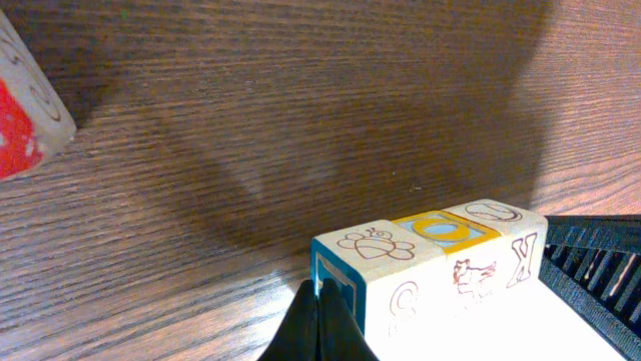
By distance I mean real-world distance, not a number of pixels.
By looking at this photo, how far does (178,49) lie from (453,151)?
108mm

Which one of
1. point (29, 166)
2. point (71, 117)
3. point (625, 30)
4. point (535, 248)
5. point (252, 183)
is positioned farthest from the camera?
point (625, 30)

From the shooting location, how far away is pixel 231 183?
9.1 centimetres

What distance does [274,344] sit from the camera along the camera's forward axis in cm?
6.0

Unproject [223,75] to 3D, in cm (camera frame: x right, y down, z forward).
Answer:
(-2.5, -2.7, 8.4)

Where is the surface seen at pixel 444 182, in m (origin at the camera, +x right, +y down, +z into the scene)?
(0.052, 0.000, 0.136)

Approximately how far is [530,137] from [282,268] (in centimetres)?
13.9

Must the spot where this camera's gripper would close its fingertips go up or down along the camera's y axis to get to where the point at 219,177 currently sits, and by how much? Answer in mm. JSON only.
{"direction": "up", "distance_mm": 35}

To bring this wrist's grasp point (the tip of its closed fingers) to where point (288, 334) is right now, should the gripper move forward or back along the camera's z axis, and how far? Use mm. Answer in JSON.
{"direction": "back", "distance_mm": 32}

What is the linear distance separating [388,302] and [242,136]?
0.061 meters

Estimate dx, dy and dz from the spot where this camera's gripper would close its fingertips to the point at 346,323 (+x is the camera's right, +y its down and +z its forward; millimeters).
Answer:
(6, -4, -28)

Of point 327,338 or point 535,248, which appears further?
point 535,248

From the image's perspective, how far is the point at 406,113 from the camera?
11.7 cm

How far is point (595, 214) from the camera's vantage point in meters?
0.223

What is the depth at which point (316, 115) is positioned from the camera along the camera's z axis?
0.328ft

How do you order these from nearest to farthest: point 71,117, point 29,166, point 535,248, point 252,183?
point 29,166
point 71,117
point 252,183
point 535,248

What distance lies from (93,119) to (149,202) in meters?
0.023

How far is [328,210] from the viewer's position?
0.361 feet

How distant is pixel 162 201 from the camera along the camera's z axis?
0.274 ft

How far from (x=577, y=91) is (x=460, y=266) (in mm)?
141

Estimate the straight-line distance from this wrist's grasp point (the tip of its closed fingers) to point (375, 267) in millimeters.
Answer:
19

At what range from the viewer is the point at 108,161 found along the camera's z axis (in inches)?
2.98

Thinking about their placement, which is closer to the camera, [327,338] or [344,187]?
[327,338]

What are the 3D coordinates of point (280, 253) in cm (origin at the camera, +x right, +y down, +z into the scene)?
(-1.3, 2.3, 10.5)

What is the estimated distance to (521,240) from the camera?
0.120m

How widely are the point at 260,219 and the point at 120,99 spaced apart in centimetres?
4.8
